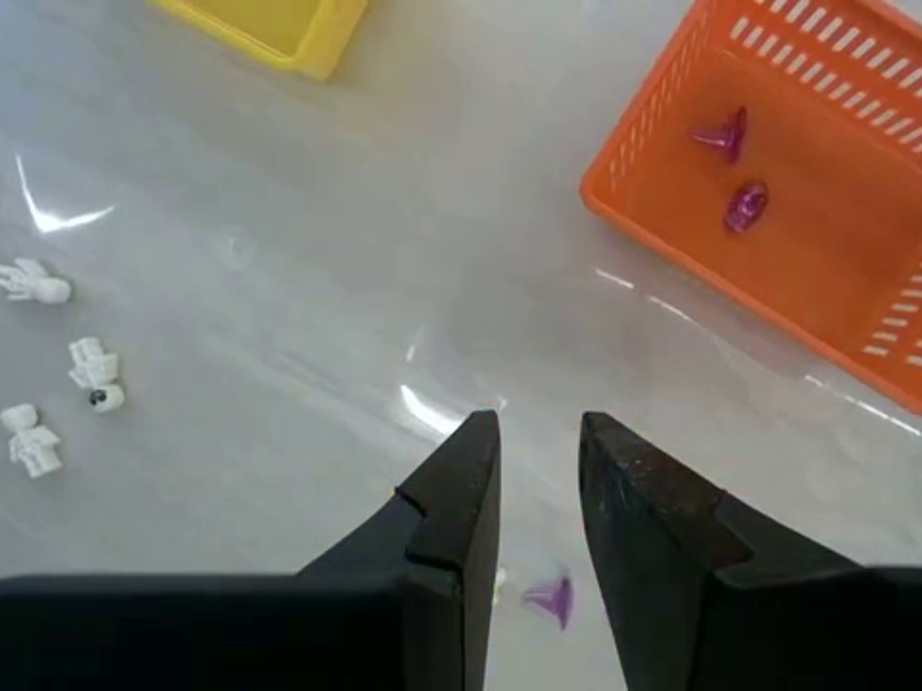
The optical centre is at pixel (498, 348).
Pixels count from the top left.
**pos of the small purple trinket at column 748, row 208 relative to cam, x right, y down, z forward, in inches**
(4.4, -2.3, 10.6)

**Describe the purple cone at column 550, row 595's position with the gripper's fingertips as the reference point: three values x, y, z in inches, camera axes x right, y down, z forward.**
(0.7, 3.9, 7.1)

